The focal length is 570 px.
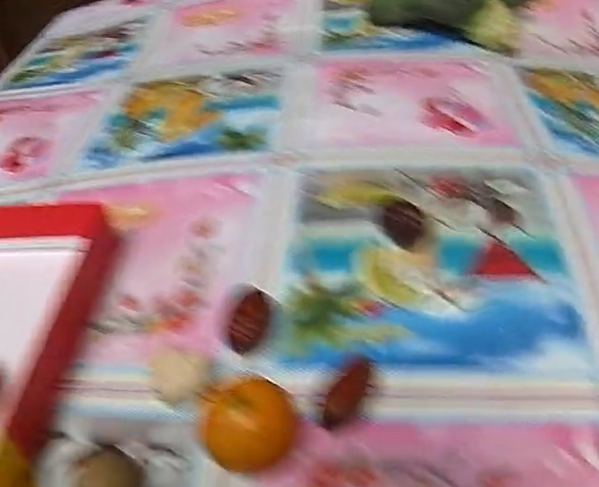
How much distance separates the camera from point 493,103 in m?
0.351

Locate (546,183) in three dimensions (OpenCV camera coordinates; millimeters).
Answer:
(132, -37, 284)

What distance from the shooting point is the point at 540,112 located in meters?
0.342

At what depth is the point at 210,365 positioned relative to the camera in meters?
0.215

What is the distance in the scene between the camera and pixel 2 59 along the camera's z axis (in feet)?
4.337

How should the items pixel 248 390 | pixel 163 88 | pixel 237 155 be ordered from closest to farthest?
pixel 248 390, pixel 237 155, pixel 163 88

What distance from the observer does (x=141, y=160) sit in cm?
34.0

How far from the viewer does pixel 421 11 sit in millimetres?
435

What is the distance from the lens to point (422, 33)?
0.451 meters

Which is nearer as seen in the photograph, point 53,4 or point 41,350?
point 41,350

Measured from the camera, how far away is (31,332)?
234mm

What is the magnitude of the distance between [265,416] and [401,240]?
11.4 cm

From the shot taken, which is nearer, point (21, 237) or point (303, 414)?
point (303, 414)

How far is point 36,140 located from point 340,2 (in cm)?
29.6

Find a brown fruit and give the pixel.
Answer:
(107, 483)

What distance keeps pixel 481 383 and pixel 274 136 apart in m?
0.200

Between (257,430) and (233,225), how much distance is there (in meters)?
0.132

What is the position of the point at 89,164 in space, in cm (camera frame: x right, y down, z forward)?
(-13.3, -5.5, 34.8)
